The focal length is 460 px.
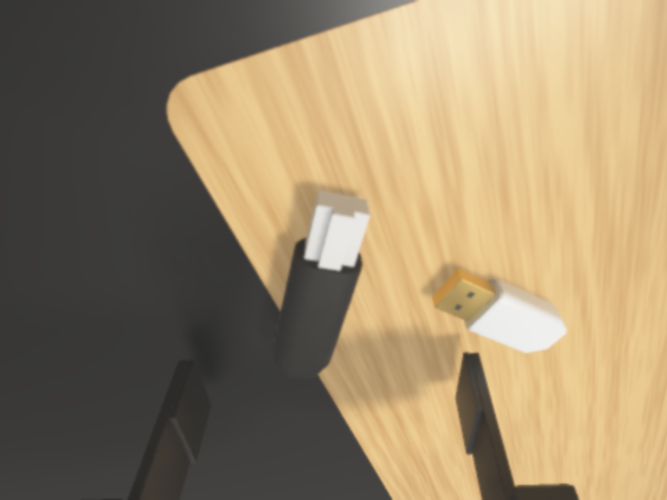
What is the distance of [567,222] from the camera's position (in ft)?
0.372

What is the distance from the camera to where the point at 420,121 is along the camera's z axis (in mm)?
97

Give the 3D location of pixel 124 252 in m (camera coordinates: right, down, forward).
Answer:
(-0.051, 0.001, 0.119)

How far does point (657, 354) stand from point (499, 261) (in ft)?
0.249

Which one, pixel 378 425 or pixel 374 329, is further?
pixel 378 425

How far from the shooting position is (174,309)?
0.432 ft

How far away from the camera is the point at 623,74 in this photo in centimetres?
9.1

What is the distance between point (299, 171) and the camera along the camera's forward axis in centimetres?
10.5

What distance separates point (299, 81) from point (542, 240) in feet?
0.240

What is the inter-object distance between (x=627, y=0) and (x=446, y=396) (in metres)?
0.125

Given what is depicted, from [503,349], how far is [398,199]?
0.223 ft

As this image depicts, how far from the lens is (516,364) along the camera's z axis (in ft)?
0.488

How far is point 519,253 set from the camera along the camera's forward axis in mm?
120

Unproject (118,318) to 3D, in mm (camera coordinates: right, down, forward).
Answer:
(-59, 19, 134)

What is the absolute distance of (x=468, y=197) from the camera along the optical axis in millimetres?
109

